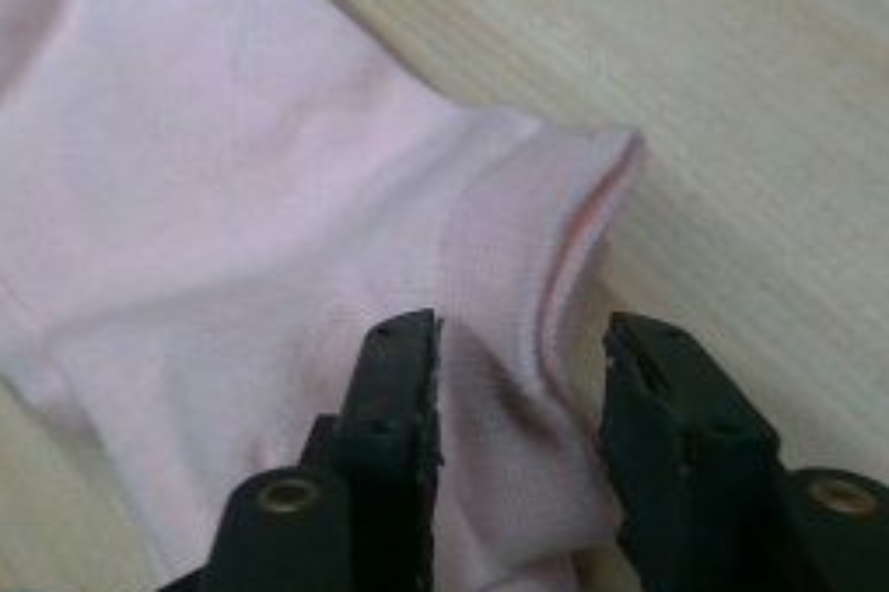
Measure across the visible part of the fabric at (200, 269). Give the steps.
True size ~ 9.0 cm
Edge pixels: (107, 445), (337, 12)
Size in pixels = sqrt((337 - 107)**2 + (445 - 12)**2) = 490 px
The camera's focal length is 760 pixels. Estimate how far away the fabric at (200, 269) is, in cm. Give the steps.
Distance from the camera = focal length * true size / size in pixels = 760 * 9.0 / 490 = 14.0 cm
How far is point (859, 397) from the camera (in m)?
0.117
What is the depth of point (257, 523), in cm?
6.5
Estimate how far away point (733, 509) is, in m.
0.072
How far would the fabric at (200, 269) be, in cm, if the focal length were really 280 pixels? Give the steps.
Distance from the camera = focal length * true size / size in pixels = 280 * 9.0 / 490 = 5.1 cm
